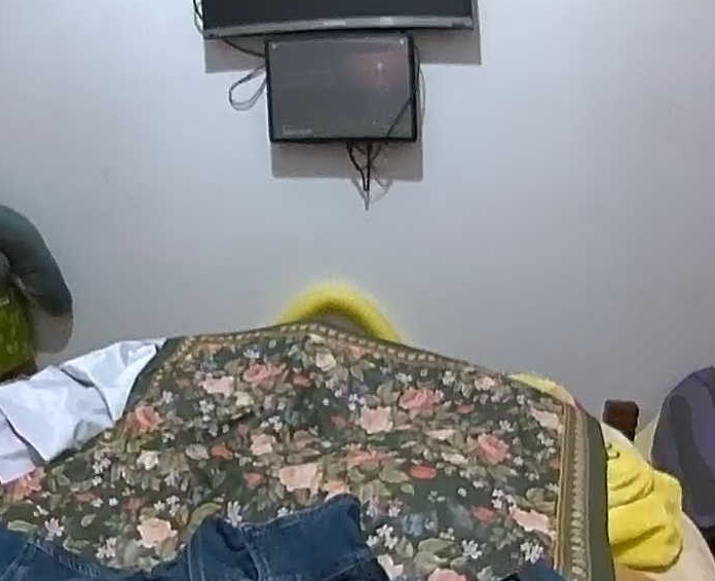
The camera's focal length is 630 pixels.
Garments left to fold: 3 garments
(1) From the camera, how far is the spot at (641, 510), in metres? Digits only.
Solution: 0.67
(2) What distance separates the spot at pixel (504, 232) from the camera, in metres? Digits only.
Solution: 1.75
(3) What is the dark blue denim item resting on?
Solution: The dark blue denim item is resting on the floral-patterned fabric.
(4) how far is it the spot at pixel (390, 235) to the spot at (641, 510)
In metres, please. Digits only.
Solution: 1.22
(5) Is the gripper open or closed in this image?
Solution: No gripper is visible in the image, so its state cannot be determined.
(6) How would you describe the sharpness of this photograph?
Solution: The photograph is somewhat soft and grainy, with fine details smeared.
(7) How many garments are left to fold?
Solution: There are 3 garments left to fold.
